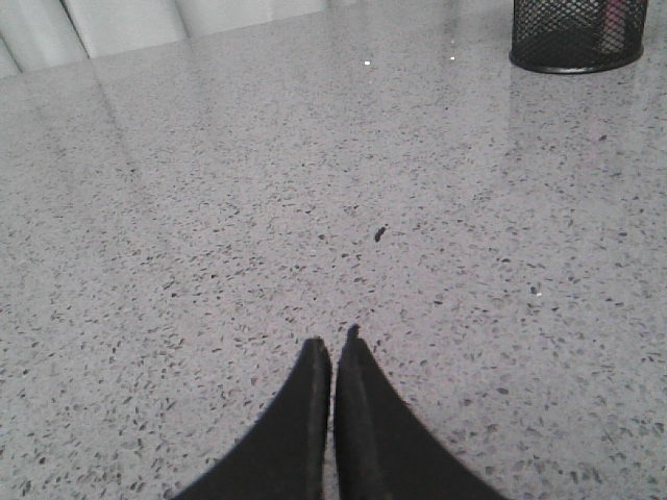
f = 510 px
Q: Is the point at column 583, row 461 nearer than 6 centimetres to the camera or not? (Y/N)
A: N
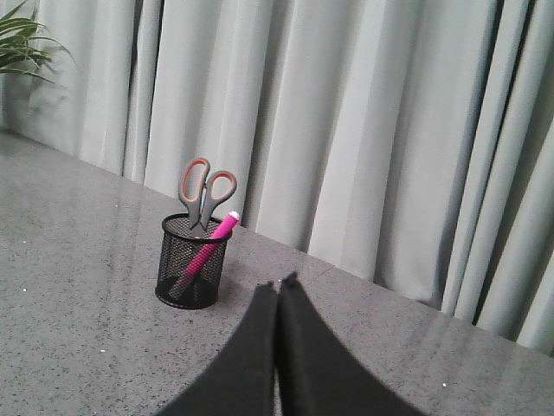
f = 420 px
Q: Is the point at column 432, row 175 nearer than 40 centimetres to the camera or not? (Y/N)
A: N
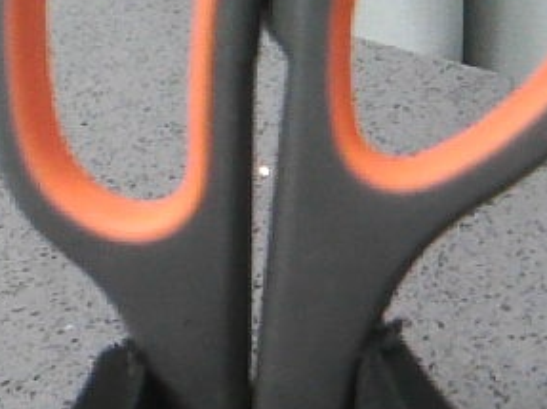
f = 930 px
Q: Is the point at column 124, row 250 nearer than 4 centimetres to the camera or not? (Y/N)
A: N
